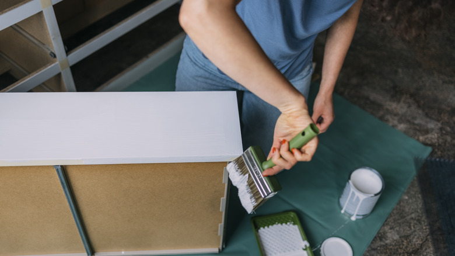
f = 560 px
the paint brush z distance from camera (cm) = 113
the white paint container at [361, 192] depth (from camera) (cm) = 156
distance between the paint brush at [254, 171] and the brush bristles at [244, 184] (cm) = 5
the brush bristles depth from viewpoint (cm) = 117
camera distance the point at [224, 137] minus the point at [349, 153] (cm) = -65
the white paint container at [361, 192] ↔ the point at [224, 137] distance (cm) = 54
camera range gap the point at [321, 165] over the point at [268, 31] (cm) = 63
